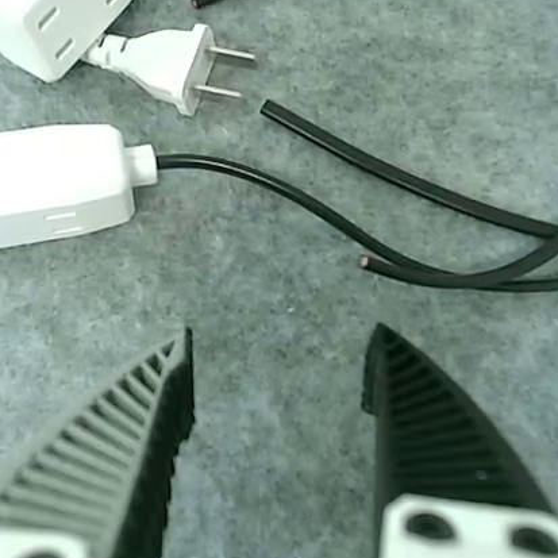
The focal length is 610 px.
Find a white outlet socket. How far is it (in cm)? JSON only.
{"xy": [16, 188], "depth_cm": 14.6}
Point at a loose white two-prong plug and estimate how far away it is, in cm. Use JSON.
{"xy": [170, 60], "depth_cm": 17.4}
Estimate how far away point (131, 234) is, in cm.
17.3
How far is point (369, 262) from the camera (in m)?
0.170
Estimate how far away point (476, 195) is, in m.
0.180
